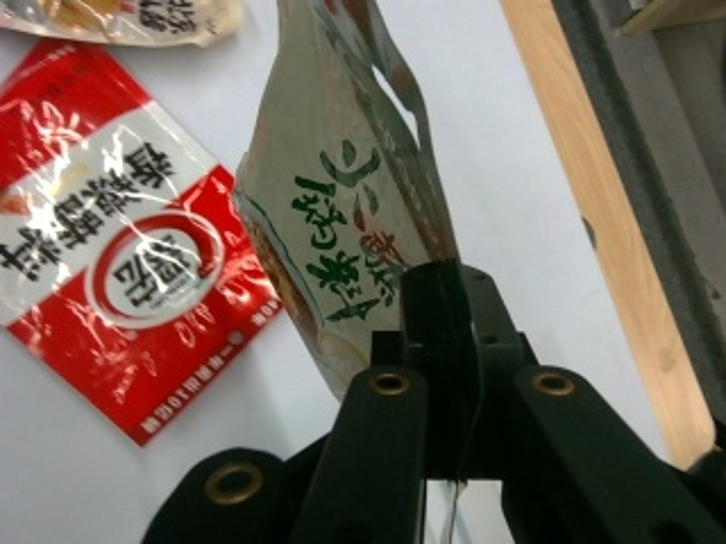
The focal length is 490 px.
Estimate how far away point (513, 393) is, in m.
0.070
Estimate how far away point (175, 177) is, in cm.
32.2
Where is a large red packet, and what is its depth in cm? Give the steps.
Location: (82, 232)
Endpoints: (3, 325), (188, 136)
Size in pixels = √((188 - 3)² + (325 - 136)²) = 264 px
Physical size ≈ 15.5 cm
Distance from the camera = focal length · physical size / size in pixels = 490 · 15.5 / 264 = 28.8 cm
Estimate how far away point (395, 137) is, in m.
0.096
